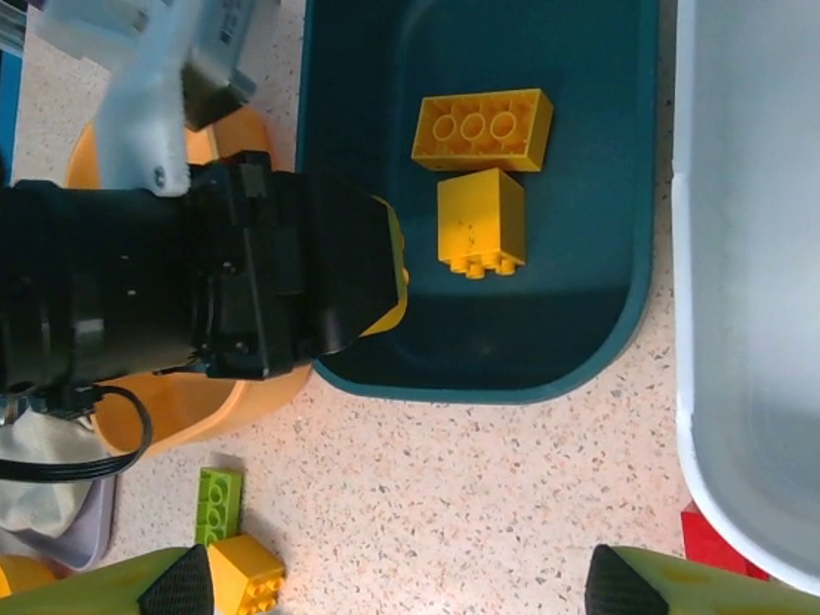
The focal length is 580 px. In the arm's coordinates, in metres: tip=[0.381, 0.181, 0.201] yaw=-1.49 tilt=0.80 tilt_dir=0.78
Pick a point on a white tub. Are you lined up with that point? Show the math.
White tub: at (773, 296)
Spot straight below the gripper: (640, 482)
Error right in the picture ≈ 0.055 m
Error up in the picture ≈ 0.073 m
Picture right, in the arm's axes = (cos(yaw), sin(yaw)) = (cos(-1.49), sin(-1.49)) = (0.081, -0.997)
Picture up, in the arm's axes = (-sin(yaw), cos(yaw)) = (0.997, 0.081)
Move = error right × picture right + error up × picture up = 0.055 × (0.081, -0.997) + 0.073 × (0.997, 0.081) = (0.077, -0.049) m
Target = tip + move = (0.381, 0.181) + (0.077, -0.049) = (0.458, 0.132) m
Distance to move = √(0.077² + (-0.049)²) = 0.091 m
Lined up (within 0.02 m)? 0.091 ≥ 0.02, so no
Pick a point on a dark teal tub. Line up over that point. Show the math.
Dark teal tub: at (506, 370)
Spot straight below the gripper: (640, 482)
Error right in the picture ≈ -0.057 m
Error up in the picture ≈ 0.052 m
Picture right, in the arm's axes = (cos(yaw), sin(yaw)) = (cos(-1.49), sin(-1.49)) = (0.081, -0.997)
Picture up, in the arm's axes = (-sin(yaw), cos(yaw)) = (0.997, 0.081)
Move = error right × picture right + error up × picture up = -0.057 × (0.081, -0.997) + 0.052 × (0.997, 0.081) = (0.047, 0.061) m
Target = tip + move = (0.381, 0.181) + (0.047, 0.061) = (0.428, 0.242) m
Distance to move = √(0.047² + 0.061²) = 0.077 m
Lined up before the move (within 0.02 m)? 0.077 ≥ 0.02, so no
